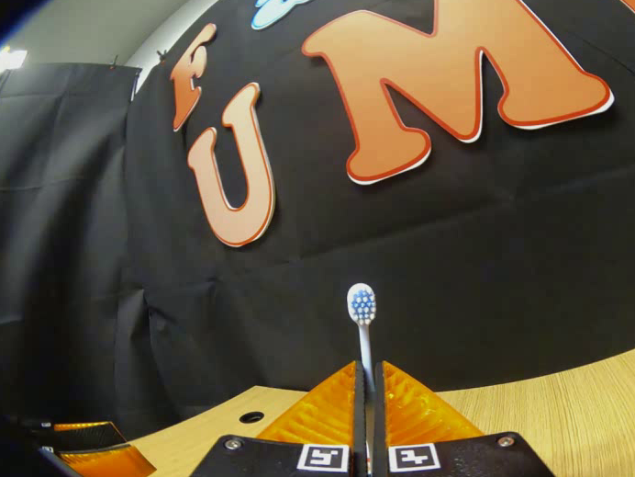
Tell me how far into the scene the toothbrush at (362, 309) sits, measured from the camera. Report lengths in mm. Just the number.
141
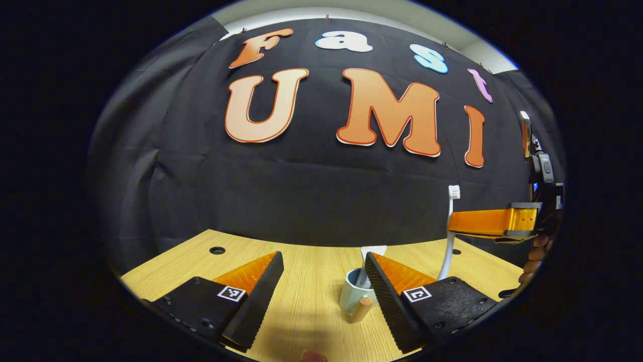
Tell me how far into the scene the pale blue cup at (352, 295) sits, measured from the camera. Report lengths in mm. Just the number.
230
